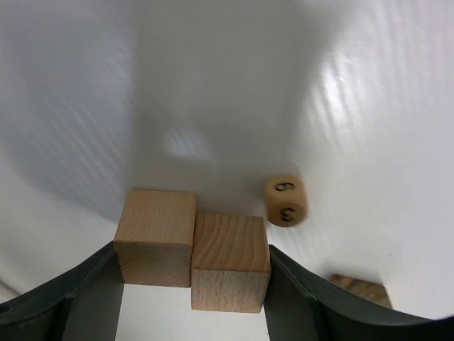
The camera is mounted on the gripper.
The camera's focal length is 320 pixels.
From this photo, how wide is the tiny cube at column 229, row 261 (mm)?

Approximately 29 millimeters.

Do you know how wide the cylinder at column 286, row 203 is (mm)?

Approximately 15 millimeters.

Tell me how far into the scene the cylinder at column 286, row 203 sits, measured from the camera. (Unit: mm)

Approximately 121 millimeters.

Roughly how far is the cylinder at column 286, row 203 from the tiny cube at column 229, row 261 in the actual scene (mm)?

Approximately 30 millimeters.

